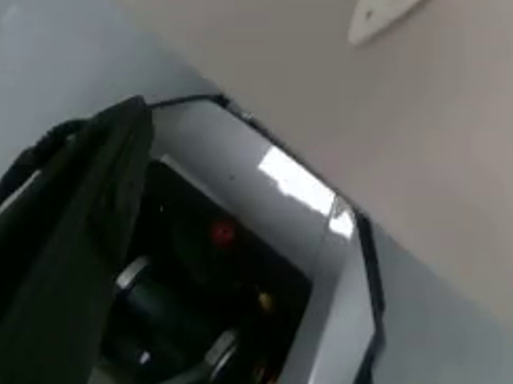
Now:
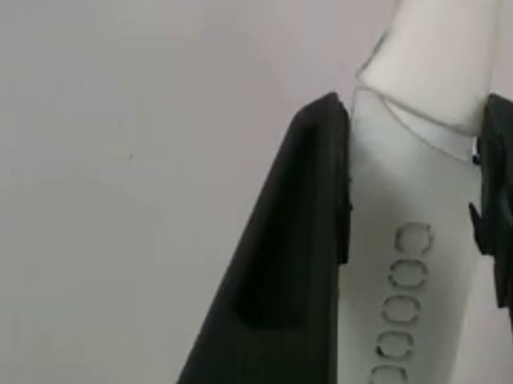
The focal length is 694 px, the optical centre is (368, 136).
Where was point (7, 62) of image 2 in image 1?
out of view
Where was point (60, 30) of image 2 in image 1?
out of view
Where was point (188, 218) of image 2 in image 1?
out of view
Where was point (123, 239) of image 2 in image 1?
out of view
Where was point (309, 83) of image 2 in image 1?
out of view
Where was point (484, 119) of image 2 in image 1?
on the gripper
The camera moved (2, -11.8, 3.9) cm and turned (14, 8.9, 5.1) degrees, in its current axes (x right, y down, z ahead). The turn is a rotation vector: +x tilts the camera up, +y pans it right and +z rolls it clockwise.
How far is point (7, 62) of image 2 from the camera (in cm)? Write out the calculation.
Same point in image 1: out of view, so can't triangulate
Estimated depth ≈ 25.0 cm
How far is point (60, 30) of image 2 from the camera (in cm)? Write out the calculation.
Same point in image 1: out of view, so can't triangulate
Estimated depth ≈ 25.3 cm
